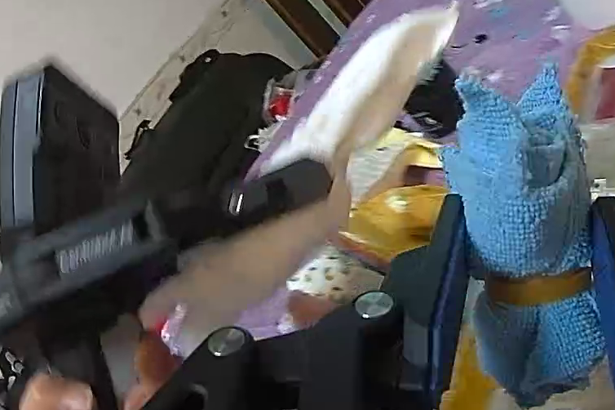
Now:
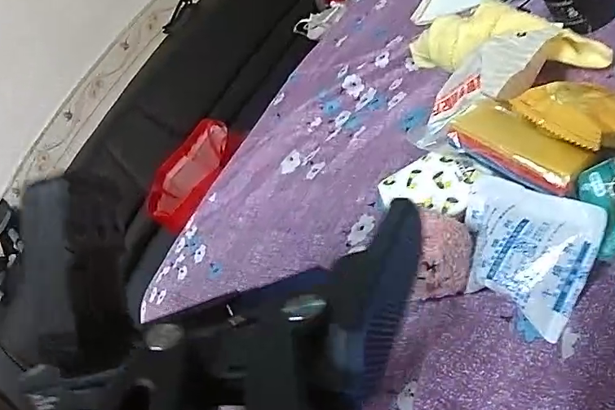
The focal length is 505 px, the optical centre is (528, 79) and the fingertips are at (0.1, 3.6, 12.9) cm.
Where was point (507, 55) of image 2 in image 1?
[370, 167]
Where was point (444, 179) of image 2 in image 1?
[331, 272]
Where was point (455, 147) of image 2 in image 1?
[336, 247]
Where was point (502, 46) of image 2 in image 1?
[365, 160]
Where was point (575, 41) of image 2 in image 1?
[428, 147]
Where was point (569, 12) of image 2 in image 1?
[428, 121]
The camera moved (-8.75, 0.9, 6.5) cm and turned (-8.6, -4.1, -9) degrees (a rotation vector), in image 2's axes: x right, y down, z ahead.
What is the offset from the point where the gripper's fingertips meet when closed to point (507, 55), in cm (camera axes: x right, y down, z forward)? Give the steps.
Match in image 1: (370, 167)
Lens distortion: too large to triangulate
Depth by eye ≈ 32.2 cm
Right of the camera = (x - centre x) · depth / focal length = (507 - 528) · 32.2 / 505 = -1.3 cm
Down from the camera = (y - centre y) · depth / focal length = (55 - 79) · 32.2 / 505 = -1.5 cm
Offset = (right, down, depth) - fingertips = (-1.3, -1.5, 32.2) - (0.1, 3.6, 12.9) = (-1.4, -5.1, 19.3) cm
Would the fingertips close on that exact spot? no
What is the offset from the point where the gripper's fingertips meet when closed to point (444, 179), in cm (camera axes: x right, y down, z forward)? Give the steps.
Match in image 1: (331, 272)
Lens distortion: too large to triangulate
Depth by eye ≈ 29.4 cm
Right of the camera ≈ -5.0 cm
Down from the camera ≈ 6.0 cm
Offset = (right, down, depth) - fingertips = (-5.0, 6.0, 29.4) - (0.1, 3.6, 12.9) = (-5.1, 2.4, 16.5) cm
Would the fingertips close on that exact spot? no
